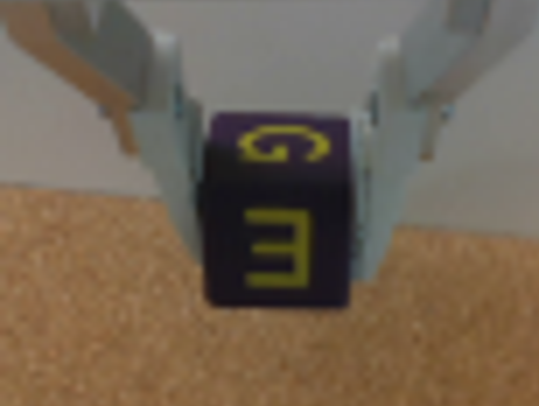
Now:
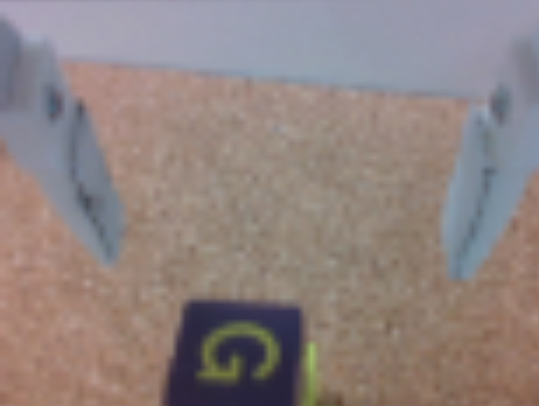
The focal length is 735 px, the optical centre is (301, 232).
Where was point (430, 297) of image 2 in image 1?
[339, 399]
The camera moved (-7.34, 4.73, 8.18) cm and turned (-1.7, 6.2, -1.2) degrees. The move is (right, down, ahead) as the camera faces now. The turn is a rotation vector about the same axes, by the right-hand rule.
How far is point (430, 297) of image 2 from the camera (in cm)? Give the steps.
Match in image 1: (339, 399)
Lens distortion: small
With the camera's turn undone = (339, 399) rotated by (1.7, -6.2, 1.2) degrees = (256, 376)
Parallax in x = 256 - 430 = -174 px
Pixels from centre = 256 - 301 = -45 px
Depth = (focal length · move right - pixels from centre · move ahead) / parallax = (735 · (-7.34) - (-45) · 8.18) / (-174) = (-5394.9 - (-368.1)) / (-174) = -5026.8 / (-174) = 28.9 cm
